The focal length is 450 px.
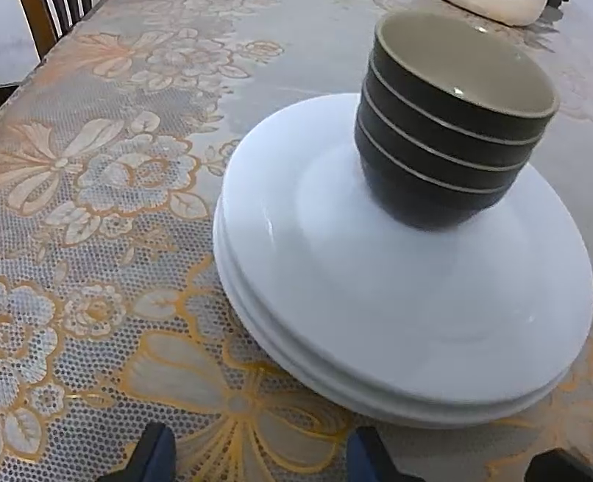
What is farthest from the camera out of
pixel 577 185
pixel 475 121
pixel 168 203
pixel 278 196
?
pixel 577 185

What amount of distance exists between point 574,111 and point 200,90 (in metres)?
0.307

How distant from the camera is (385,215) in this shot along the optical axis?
0.546 feet

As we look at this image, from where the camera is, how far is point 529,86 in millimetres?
128

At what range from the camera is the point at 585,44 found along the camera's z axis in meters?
0.515

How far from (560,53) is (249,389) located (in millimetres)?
526

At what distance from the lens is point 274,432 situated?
130 mm

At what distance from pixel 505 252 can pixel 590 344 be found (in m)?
0.065

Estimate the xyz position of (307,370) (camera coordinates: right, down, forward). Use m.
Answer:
(0.003, 0.036, 0.121)

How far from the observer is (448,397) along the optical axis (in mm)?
113

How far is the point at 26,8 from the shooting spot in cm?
65.8

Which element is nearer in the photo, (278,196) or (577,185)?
(278,196)

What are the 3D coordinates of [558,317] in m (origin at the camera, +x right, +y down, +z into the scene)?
(0.095, 0.023, 0.141)

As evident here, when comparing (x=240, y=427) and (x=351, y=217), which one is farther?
(x=351, y=217)

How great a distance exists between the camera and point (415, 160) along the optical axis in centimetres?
12.7

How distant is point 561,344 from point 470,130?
0.078m

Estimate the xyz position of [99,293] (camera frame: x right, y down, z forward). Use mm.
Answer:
(-72, 18, 154)

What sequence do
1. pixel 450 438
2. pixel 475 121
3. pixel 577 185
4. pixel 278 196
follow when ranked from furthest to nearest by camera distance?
pixel 577 185
pixel 278 196
pixel 450 438
pixel 475 121

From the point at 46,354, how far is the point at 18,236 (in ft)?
0.205

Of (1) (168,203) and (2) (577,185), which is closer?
(1) (168,203)

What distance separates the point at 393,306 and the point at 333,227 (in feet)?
0.117

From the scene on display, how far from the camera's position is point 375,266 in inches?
5.94

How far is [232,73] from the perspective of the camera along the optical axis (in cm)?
26.8
